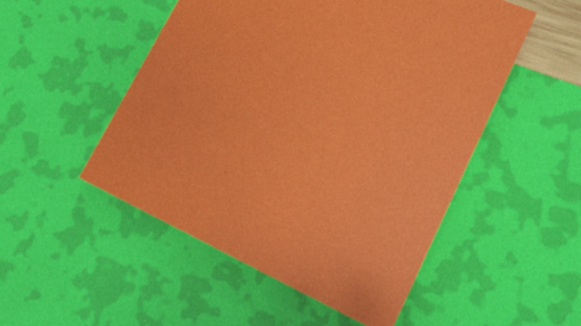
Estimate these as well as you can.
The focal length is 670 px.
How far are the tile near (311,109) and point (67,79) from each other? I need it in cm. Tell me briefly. I get 7.2 cm.
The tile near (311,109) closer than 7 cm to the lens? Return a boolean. False
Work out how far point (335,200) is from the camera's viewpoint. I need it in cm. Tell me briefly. That's 16.7 cm.
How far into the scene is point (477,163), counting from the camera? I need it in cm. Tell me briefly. The depth is 16.9 cm.
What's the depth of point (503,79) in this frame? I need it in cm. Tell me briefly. It's roughly 16.7 cm from the lens.
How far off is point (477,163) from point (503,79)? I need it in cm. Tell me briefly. I get 2.2 cm.
